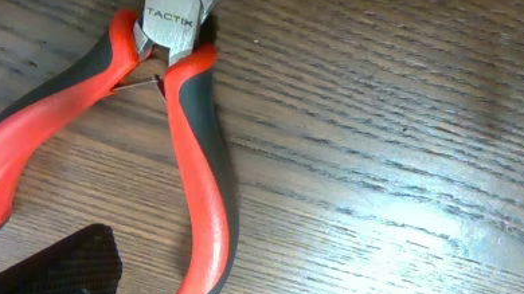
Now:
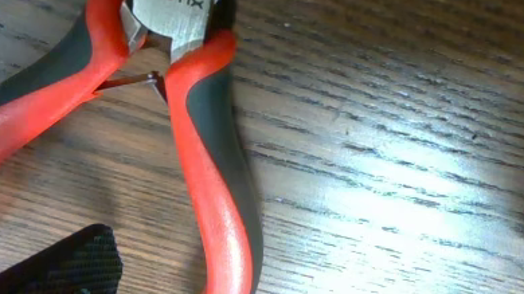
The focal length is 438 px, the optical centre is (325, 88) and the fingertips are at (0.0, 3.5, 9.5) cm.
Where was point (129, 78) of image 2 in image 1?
[137, 80]
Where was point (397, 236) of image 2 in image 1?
[350, 217]
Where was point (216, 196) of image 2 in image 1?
[202, 182]
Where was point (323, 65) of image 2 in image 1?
[284, 71]
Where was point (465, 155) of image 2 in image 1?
[399, 145]
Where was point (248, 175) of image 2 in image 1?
[227, 163]
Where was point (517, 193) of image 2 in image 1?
[444, 178]
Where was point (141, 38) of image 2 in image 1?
[148, 49]
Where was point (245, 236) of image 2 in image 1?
[224, 218]
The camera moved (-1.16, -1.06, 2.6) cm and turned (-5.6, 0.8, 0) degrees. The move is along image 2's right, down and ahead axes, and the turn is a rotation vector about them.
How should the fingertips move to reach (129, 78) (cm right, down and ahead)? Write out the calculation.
In image 1: (137, 80)
Lens distortion: small
With the camera's turn undone = (137, 80) rotated by (5.6, -0.8, 0) degrees = (128, 37)
Disparity in y = 37 - 78 = -41 px
Pixels from centre = 37 - 88 = -51 px
Depth = (focal length · move down - pixels from centre · move ahead) / disparity = (438 · (-1.06) - (-51) · 2.6) / (-41) = (-464.28 - (-132.6)) / (-41) = -331.68 / (-41) = 8.1 cm
Right of the camera = (x - centre x) · depth / focal length = (129 - 325) · 8.1 / 438 = -3.6 cm
Down from the camera = (y - centre y) · depth / focal length = (78 - 88) · 8.1 / 438 = -0.2 cm
From the fingertips = (right, down, depth) - fingertips = (-3.6, -0.2, 8.1) - (0.0, 3.5, 9.5) = (-3.6, -3.7, -1.4) cm
Is that point where the fingertips would close? no
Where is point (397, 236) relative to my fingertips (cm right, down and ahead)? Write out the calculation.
In image 1: (350, 217)
Lens distortion: small
With the camera's turn undone = (350, 217) rotated by (5.6, -0.8, 0) degrees = (343, 172)
Disparity in y = 172 - 236 = -64 px
Pixels from centre = 172 - 88 = 84 px
Depth = (focal length · move down - pixels from centre · move ahead) / disparity = (438 · (-1.06) - 84 · 2.6) / (-64) = (-464.28 - 218.4) / (-64) = -682.68 / (-64) = 10.7 cm
Right of the camera = (x - centre x) · depth / focal length = (397 - 325) · 10.7 / 438 = 1.8 cm
Down from the camera = (y - centre y) · depth / focal length = (236 - 88) · 10.7 / 438 = 3.6 cm
From the fingertips = (right, down, depth) - fingertips = (1.8, 3.6, 10.7) - (0.0, 3.5, 9.5) = (1.8, 0.1, 1.2) cm
Is that point where the fingertips would close? maybe
